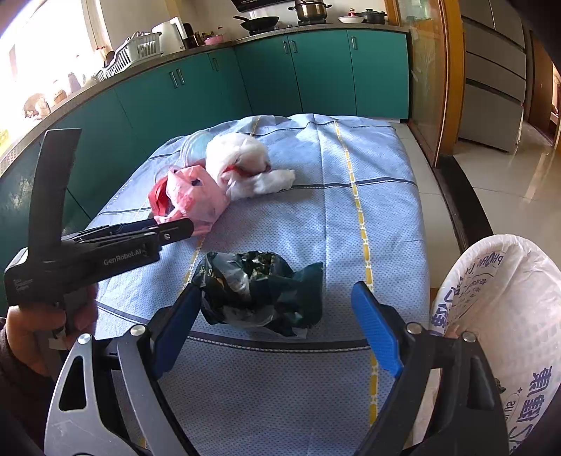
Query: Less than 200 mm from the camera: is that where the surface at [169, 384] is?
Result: yep
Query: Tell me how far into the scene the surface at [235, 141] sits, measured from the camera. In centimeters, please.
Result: 21.3 cm
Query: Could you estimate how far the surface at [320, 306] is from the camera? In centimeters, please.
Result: 11.1 cm
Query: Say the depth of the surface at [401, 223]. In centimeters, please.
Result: 17.5 cm
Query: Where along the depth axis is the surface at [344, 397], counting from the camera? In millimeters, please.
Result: 97 mm
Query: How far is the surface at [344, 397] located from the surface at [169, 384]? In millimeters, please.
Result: 125 mm
